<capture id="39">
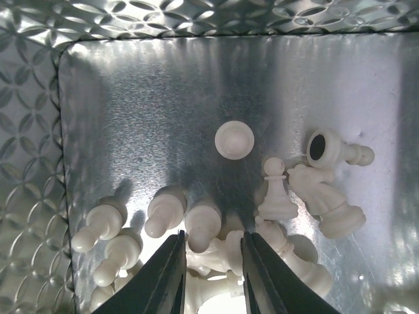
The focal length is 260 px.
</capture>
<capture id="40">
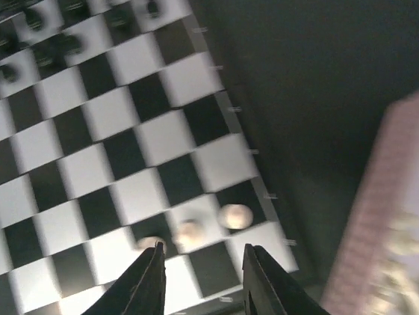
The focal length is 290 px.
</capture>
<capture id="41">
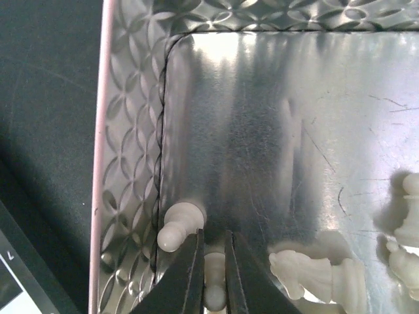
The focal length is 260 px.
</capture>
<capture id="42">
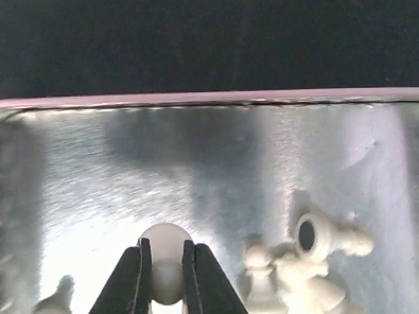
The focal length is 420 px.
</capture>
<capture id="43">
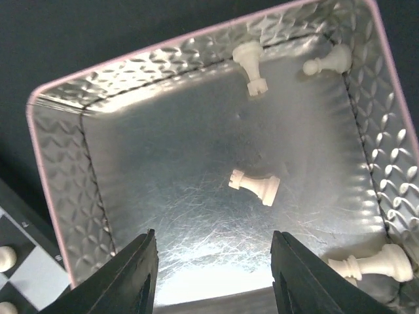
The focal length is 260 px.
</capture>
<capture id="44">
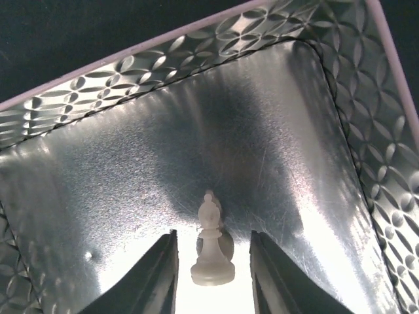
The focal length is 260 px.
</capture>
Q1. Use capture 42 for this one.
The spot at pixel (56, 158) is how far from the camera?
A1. I'd say 14.6 cm.

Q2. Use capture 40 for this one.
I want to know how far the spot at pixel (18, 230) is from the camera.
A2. Looks like 20.7 cm.

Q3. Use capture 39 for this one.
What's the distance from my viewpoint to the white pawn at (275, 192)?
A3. The camera is 10.4 cm from the white pawn at (275, 192).

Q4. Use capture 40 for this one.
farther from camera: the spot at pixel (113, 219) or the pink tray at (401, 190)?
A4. It's the spot at pixel (113, 219).

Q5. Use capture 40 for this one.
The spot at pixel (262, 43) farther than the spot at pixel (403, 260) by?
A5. Around 3.0 cm deeper.

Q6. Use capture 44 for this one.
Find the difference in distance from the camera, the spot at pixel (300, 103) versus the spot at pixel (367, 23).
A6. 4.1 cm more distance.

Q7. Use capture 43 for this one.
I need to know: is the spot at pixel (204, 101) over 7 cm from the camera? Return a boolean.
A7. true

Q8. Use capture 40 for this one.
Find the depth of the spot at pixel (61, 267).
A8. Approximately 20.1 cm.

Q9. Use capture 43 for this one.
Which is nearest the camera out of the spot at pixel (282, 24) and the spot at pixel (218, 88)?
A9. The spot at pixel (282, 24) is nearer.

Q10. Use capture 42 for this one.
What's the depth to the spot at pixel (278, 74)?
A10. Looks like 15.2 cm.

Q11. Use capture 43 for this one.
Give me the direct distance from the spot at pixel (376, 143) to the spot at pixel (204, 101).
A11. roughly 10.1 cm

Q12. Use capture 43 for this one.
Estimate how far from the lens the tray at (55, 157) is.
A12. 13.9 cm.

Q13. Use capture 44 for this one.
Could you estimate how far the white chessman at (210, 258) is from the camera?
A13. It's about 10.4 cm away.

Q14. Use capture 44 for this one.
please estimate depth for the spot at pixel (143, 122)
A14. Roughly 12.1 cm.

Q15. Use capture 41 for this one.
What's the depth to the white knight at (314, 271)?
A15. 9.2 cm, roughly.

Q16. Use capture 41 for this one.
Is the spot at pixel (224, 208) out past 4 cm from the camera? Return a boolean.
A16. true

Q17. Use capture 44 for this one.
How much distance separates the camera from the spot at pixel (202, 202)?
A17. It's 12.1 cm away.

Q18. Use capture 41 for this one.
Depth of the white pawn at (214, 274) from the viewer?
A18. About 8.2 cm from the camera.

